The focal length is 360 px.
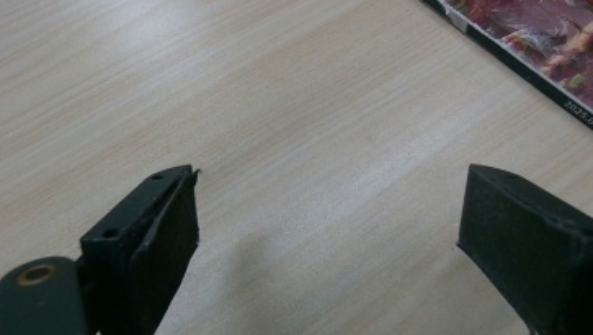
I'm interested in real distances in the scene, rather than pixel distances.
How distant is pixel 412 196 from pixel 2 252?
152mm

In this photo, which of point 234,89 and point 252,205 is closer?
point 252,205

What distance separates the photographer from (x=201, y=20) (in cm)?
17.6

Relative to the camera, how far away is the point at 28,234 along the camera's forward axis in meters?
0.14

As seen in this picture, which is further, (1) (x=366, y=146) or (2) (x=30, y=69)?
(2) (x=30, y=69)

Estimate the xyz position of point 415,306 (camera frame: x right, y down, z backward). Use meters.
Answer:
(0.037, 0.043, -0.109)

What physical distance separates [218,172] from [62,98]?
8.9 centimetres

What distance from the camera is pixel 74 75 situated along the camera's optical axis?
0.17 metres

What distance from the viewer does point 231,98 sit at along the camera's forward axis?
0.499ft

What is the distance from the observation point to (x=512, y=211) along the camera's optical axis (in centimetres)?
7.5

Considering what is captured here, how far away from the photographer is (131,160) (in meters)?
0.14

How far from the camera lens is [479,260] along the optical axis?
3.45 inches

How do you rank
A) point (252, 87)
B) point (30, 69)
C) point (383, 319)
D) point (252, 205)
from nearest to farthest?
point (383, 319)
point (252, 205)
point (252, 87)
point (30, 69)

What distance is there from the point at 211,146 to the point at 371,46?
0.08m

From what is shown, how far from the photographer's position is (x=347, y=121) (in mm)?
140

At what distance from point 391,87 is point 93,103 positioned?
0.13m

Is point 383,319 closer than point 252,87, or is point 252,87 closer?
point 383,319

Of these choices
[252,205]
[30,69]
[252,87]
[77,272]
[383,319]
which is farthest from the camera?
[30,69]

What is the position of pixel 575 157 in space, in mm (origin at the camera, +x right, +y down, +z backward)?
(98, -3, -123)

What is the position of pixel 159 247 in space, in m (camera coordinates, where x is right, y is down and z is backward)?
(-0.028, 0.016, -0.072)

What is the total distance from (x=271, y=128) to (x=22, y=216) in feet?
0.34

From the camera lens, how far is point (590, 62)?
0.425 feet

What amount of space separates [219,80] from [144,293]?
0.11 meters
